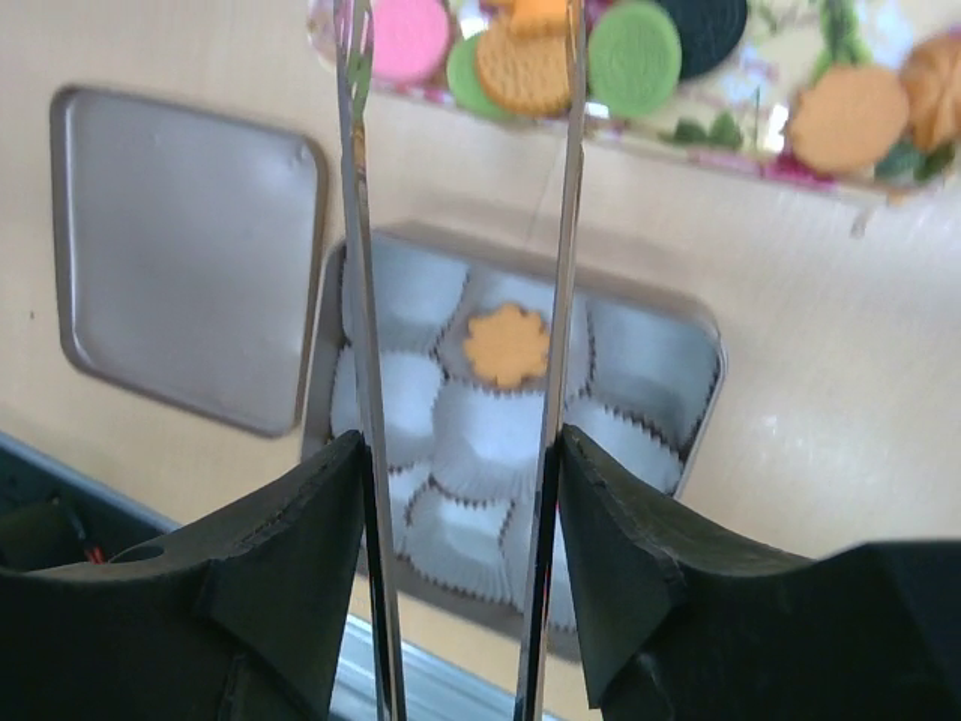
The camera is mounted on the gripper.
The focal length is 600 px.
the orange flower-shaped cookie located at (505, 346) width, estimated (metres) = 0.042
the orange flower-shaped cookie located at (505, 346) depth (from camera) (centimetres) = 29.8
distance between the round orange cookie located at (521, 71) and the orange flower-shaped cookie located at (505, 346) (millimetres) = 125
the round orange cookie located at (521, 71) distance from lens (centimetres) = 25.1
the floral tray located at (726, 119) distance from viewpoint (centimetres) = 25.8
